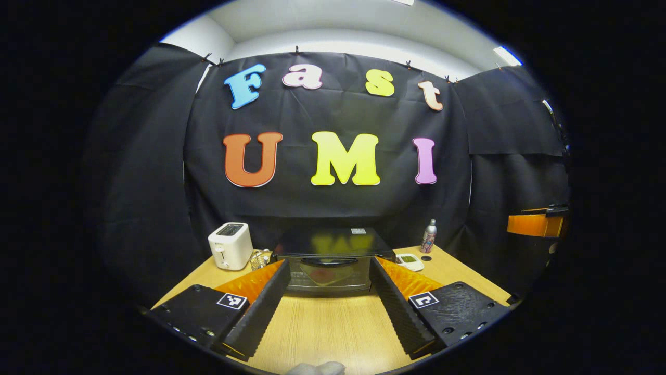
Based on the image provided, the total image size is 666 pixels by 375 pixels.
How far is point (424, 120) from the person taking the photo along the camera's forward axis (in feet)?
2.596

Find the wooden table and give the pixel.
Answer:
(333, 328)

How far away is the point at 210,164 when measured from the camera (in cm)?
64.5

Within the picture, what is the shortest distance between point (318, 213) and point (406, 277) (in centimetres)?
66.0

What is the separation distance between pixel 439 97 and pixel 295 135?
39.49 inches

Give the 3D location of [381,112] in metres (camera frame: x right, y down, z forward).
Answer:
(0.262, -0.484, 0.769)

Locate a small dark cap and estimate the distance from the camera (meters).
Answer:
(426, 258), 0.591 meters

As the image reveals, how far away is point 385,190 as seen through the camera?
0.779 m

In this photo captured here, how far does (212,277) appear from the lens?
0.398 metres

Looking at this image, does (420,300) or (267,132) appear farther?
(267,132)

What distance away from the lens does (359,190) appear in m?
0.768

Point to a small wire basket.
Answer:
(258,258)

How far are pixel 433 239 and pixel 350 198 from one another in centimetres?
44.0

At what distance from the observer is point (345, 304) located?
373 millimetres

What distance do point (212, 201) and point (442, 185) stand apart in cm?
124.6

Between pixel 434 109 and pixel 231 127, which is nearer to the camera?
pixel 231 127

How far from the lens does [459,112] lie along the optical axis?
74.8 centimetres

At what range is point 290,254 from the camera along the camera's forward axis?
365 millimetres

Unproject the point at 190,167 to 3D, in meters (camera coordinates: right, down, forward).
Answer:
(-0.707, -0.136, 0.596)

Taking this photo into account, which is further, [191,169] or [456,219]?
[456,219]

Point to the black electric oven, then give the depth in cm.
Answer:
[328, 260], 36.0 cm

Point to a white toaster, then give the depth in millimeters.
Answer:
(230, 252), 464 millimeters
